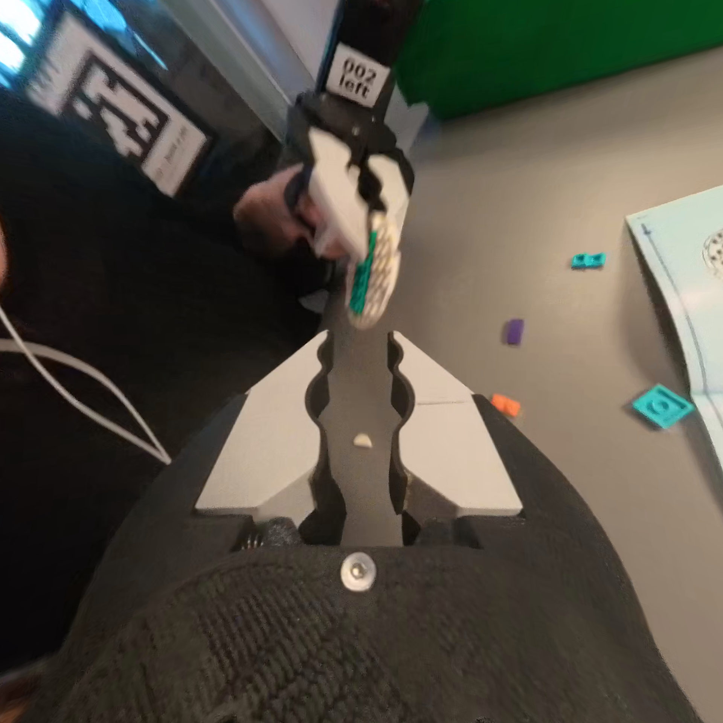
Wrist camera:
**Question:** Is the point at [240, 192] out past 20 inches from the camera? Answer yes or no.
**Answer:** No

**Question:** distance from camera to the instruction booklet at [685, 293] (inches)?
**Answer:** 6 inches

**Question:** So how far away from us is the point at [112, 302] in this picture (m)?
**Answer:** 0.20 meters

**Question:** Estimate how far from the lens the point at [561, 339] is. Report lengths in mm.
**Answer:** 189 millimeters

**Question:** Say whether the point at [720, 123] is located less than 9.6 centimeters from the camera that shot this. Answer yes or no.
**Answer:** No

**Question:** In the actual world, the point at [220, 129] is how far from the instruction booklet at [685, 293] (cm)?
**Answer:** 324 centimeters

